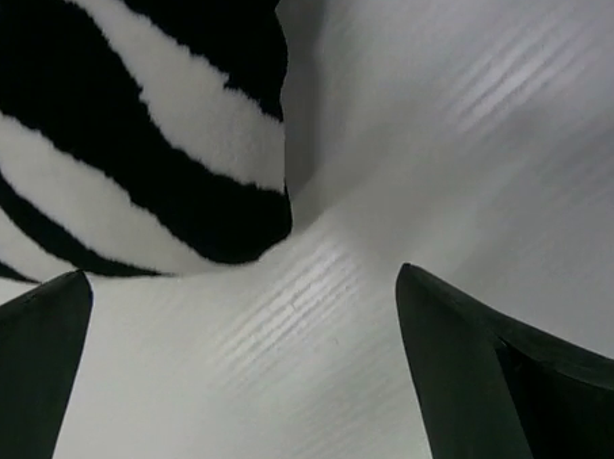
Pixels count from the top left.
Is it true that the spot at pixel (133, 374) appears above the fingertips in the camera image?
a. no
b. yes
a. no
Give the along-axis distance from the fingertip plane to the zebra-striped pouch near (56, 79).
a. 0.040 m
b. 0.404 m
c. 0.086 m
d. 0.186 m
c. 0.086 m
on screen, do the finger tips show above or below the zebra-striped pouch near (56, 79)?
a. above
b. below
b. below
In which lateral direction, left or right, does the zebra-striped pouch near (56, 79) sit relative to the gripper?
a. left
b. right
a. left
